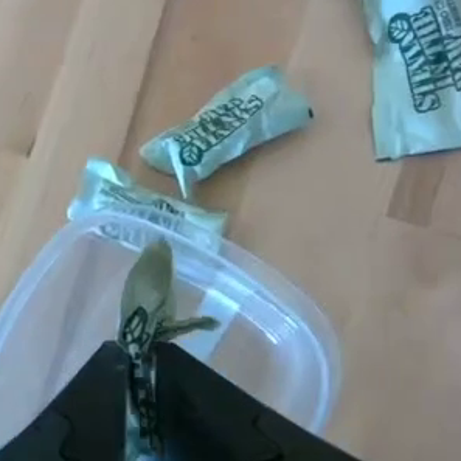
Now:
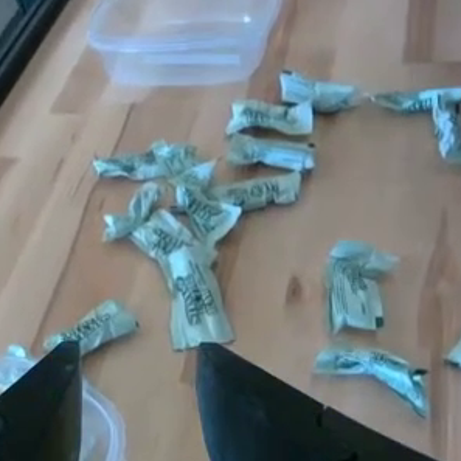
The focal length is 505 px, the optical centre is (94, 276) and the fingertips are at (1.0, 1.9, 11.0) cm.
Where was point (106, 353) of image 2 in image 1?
[251, 164]
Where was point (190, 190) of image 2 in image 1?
out of view
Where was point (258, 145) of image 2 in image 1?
out of view
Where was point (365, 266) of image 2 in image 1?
out of view
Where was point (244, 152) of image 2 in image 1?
out of view
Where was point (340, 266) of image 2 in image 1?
out of view
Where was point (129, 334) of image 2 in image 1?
[295, 132]
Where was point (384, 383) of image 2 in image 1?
out of view
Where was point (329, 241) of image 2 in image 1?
out of view
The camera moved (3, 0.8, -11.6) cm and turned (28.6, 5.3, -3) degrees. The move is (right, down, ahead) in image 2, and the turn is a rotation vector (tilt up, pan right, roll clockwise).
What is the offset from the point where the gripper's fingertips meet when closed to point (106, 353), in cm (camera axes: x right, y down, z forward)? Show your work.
Match in image 1: (251, 164)
Lens distortion: small
Corrected for the turn = (251, 164) rotated by (-28.6, -5.3, 3) degrees = (202, 429)
Disparity in x = 202 − 106 = 96 px
Pixels from centre = 202 − 94 = 108 px
Depth = (focal length × move right − pixels from centre × move ahead) ÷ disparity = (505 × 3 − 108 × (-11.6)) ÷ 96 = (1515 − (-1252.8)) ÷ 96 = 2767.8 ÷ 96 = 28.8 cm
Right of the camera = (x − centre x) × depth ÷ focal length = (106 − 94) × 28.8 ÷ 505 = 0.7 cm
Down from the camera = (y − centre y) × depth ÷ focal length = (353 − 276) × 28.8 ÷ 505 = 4.4 cm
From the fingertips = (right, down, depth) − fingertips = (0.7, 4.4, 28.8) − (1.0, 1.9, 11.0) = (-0.3, 2.5, 17.8) cm
Would the fingertips close on that exact spot? no
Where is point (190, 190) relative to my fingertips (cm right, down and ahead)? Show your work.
Match in image 1: out of view, so can't triangulate
Depth by eye ≈ 32.1 cm
Right of the camera = (x − centre x) × depth ÷ focal length = (190 − 94) × 32.1 ÷ 505 = 6.1 cm
Down from the camera = (y − centre y) × depth ÷ focal length = (190 − 276) × 32.1 ÷ 505 = -5.5 cm
From the fingertips = (right, down, depth) − fingertips = (6.1, -5.5, 32.1) − (1.0, 1.9, 11.0) = (5.1, -7.4, 21.1) cm
Would the fingertips close on that exact spot? no
